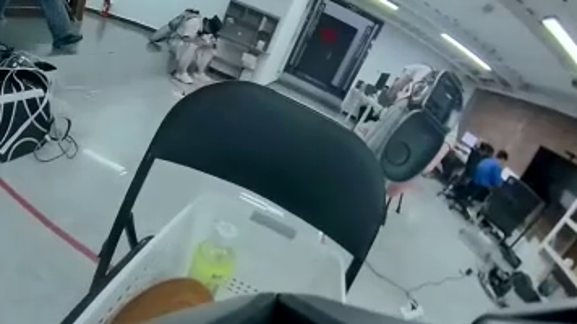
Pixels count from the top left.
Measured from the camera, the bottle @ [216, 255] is 32.0 centimeters away.
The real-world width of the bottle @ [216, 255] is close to 5.9 centimeters.
